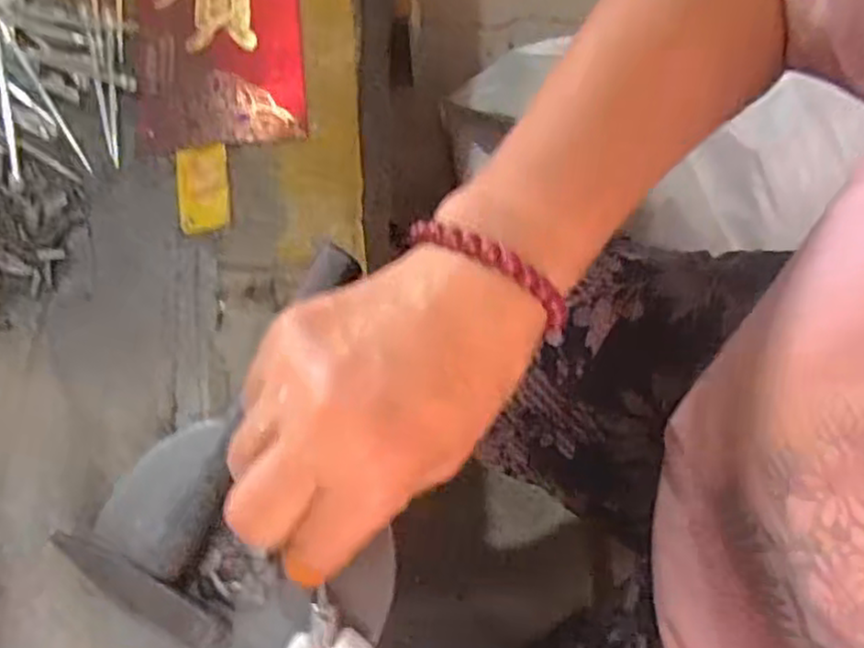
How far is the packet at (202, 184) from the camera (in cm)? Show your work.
Opposite edges: (199, 148), (207, 235)
True size ~ 4.3 cm
Size in pixels = sqrt((207 - 199)**2 + (235 - 148)**2) = 87 px
Focal length ~ 720 px
Distance = focal length * true size / size in pixels = 720 * 4.3 / 87 = 35.6 cm
